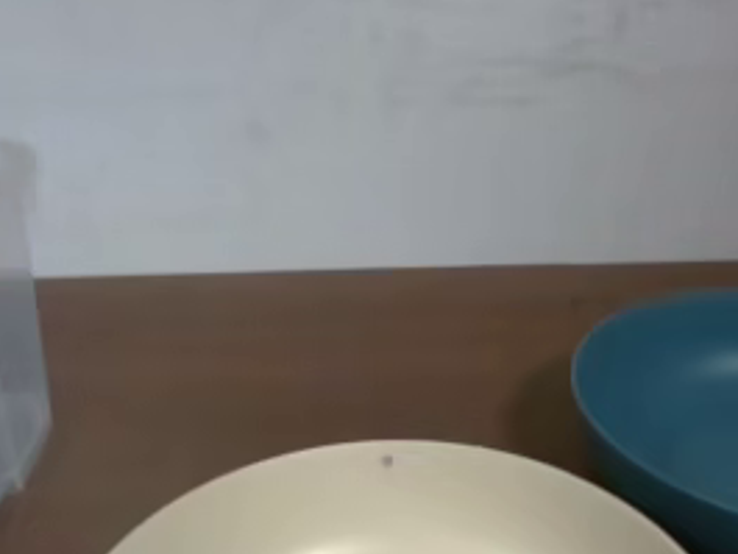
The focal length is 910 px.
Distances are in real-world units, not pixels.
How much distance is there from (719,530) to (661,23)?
0.340 m

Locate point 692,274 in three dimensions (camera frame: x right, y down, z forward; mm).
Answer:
(217, -1, 603)

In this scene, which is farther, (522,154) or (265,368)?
(522,154)

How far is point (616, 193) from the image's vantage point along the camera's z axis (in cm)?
59.9

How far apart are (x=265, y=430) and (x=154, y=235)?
22.3 centimetres

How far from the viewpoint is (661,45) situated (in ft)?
1.834

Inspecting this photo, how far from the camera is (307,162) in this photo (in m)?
0.598

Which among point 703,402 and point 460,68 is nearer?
point 703,402

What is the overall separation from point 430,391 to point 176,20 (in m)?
0.276

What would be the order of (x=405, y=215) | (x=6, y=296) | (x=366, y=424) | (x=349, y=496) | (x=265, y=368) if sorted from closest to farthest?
(x=349, y=496) → (x=6, y=296) → (x=366, y=424) → (x=265, y=368) → (x=405, y=215)

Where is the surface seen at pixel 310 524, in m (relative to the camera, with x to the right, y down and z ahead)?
(-0.022, 0.095, 0.341)

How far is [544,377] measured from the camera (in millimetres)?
487

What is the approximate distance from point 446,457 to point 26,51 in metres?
0.394

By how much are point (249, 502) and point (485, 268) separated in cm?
32.5

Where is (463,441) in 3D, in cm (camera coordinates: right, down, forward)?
(4.6, 8.0, 43.3)

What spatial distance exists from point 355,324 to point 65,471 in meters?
0.198

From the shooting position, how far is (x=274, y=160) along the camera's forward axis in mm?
598

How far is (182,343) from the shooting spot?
0.535 m

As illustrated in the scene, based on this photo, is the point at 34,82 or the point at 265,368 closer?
the point at 265,368

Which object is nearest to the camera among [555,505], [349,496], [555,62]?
[555,505]

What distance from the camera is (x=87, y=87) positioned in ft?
1.911

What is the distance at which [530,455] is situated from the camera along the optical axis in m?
0.421

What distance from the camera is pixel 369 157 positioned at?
0.595 m
